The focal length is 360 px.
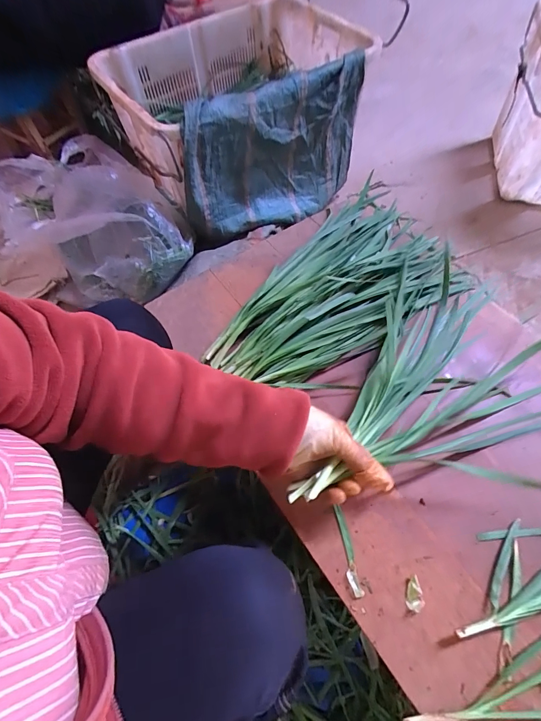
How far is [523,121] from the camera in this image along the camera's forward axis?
3.228 feet

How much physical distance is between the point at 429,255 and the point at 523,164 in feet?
2.34

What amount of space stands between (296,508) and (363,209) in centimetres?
49.1

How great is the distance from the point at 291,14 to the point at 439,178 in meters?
0.64

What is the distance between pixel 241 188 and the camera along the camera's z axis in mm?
918

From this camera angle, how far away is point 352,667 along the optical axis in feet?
1.76

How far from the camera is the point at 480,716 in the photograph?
0.31m

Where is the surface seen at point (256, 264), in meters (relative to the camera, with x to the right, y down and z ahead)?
(-0.022, -0.152, 0.567)

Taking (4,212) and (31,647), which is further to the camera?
(4,212)

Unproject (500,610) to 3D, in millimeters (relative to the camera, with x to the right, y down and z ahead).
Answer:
(217, 236, 337)

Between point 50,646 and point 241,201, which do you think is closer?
point 50,646

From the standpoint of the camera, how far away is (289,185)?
3.331 ft

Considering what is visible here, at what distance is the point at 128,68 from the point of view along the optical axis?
2.817 ft

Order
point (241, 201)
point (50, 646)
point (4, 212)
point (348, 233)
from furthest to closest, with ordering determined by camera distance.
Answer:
point (4, 212)
point (241, 201)
point (348, 233)
point (50, 646)

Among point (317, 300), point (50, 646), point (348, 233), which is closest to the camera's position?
point (50, 646)

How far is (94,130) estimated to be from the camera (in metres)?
1.15

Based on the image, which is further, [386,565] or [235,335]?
[235,335]

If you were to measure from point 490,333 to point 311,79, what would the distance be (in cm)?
68.5

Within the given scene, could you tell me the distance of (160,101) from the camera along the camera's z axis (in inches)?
39.67

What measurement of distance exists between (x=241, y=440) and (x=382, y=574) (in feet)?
0.70

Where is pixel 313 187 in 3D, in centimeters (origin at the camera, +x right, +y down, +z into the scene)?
(12.4, -50.0, 103.1)

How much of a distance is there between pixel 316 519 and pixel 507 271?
3.117 ft

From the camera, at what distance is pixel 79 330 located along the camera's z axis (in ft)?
0.95
